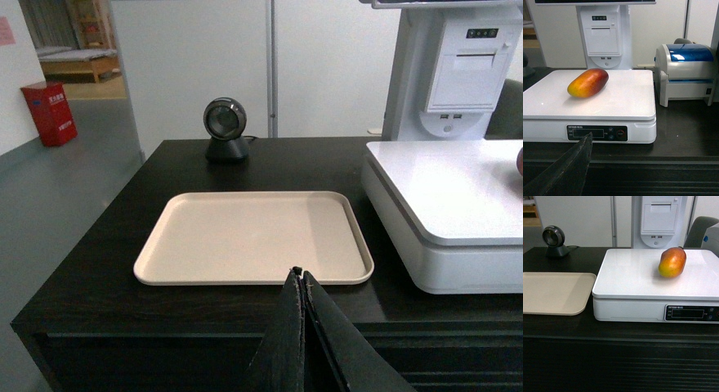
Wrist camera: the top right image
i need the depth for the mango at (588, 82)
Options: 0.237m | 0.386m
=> 0.386m
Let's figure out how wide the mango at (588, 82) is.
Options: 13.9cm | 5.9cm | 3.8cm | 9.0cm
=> 5.9cm
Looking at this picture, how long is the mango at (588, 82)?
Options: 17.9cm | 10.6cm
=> 10.6cm
